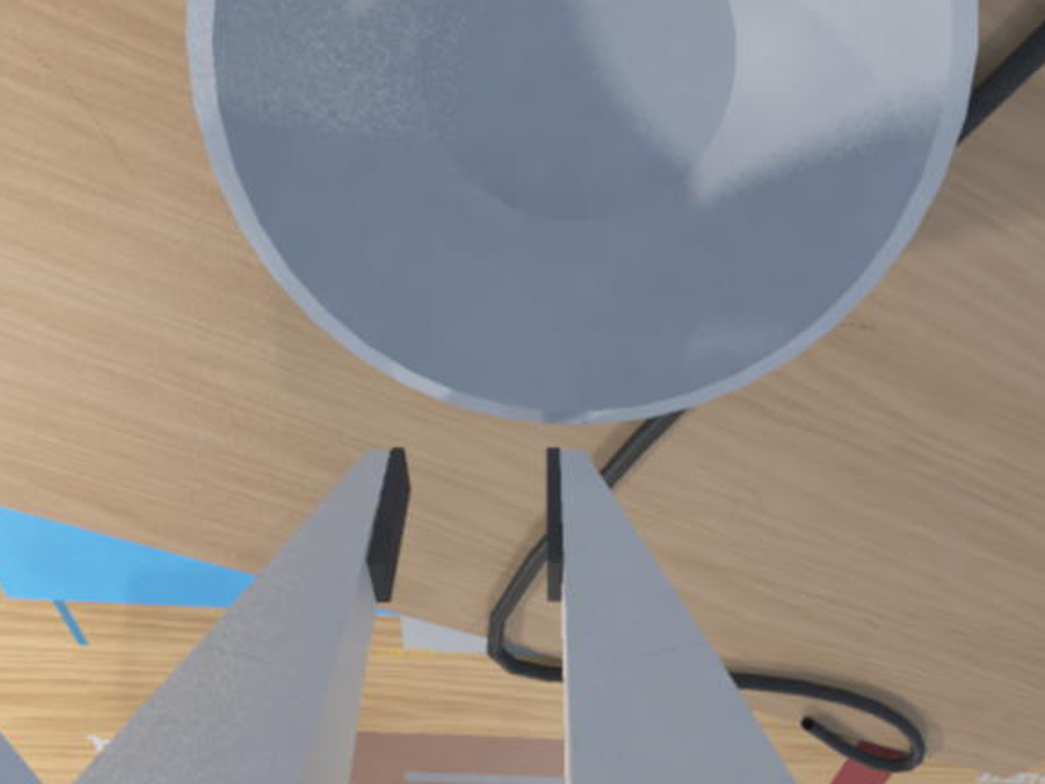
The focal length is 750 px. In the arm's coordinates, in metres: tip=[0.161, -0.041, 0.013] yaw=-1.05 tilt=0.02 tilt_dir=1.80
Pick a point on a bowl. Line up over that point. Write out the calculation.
Bowl: pixel (580, 156)
Spot straight below the gripper: (492, 344)
Offset right in the image ≈ 0.018 m
Offset up in the image ≈ 0.043 m
Image right, in the arm's axes = (cos(yaw), sin(yaw)) = (cos(-1.05), sin(-1.05)) = (0.498, -0.867)
Image up, in the arm's axes = (-sin(yaw), cos(yaw)) = (0.867, 0.498)
Move = offset right * image right + offset up * image up = 0.018 * (0.498, -0.867) + 0.043 * (0.867, 0.498) = (0.046, 0.006) m
Goal = tip + move = (0.161, -0.041) + (0.046, 0.006) = (0.207, -0.035) m
Distance to move = sqrt(0.046^2 + 0.006^2) = 0.046 m
Lined up before the move (within 0.02 m)? 0.046 >= 0.02, so no
